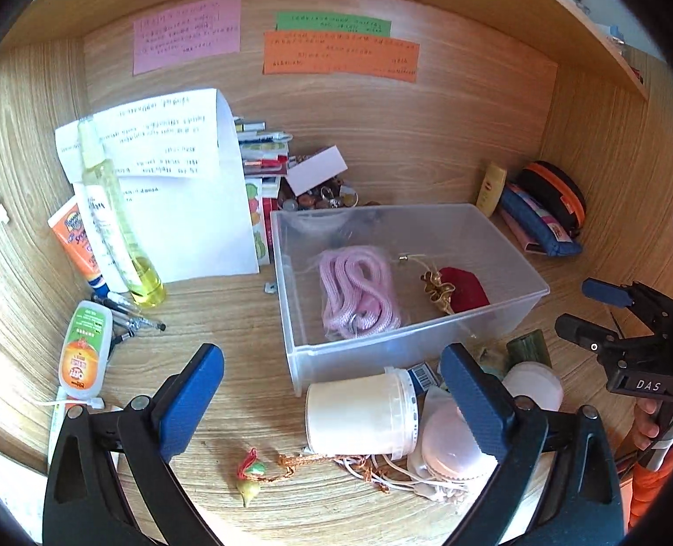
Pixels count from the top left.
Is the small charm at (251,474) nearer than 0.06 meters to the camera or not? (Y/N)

N

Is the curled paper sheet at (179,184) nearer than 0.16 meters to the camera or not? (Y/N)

N

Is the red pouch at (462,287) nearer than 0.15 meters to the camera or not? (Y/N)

N

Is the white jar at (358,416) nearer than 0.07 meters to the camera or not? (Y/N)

N

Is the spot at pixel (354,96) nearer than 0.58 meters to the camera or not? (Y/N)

Y

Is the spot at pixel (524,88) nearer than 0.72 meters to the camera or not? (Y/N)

Y

